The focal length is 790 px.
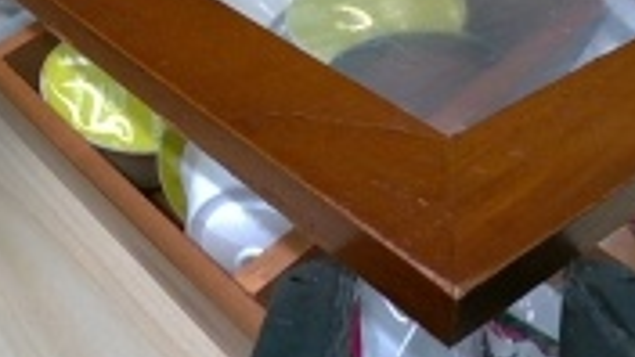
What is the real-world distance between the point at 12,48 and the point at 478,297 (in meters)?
0.20

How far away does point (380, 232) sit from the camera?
0.284 ft

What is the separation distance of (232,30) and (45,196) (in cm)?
16.2

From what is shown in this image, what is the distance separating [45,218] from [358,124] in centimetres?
19.0

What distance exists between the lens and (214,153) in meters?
0.12

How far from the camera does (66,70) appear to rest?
0.24m

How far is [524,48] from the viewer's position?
0.525 ft

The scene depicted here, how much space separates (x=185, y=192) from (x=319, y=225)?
11.3 cm

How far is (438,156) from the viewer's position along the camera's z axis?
0.315ft

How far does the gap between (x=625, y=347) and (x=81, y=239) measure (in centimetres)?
20.9

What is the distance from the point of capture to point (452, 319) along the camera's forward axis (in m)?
0.08

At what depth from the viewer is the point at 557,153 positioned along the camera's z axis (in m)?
0.10

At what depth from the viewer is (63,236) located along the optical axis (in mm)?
259

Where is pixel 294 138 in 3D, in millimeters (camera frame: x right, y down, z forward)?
(-3, -5, 101)

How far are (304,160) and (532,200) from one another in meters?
0.03

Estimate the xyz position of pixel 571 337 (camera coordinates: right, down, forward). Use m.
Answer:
(0.031, 0.019, 0.090)

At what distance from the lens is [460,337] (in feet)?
0.27

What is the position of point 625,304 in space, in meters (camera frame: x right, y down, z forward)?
(0.033, 0.014, 0.081)
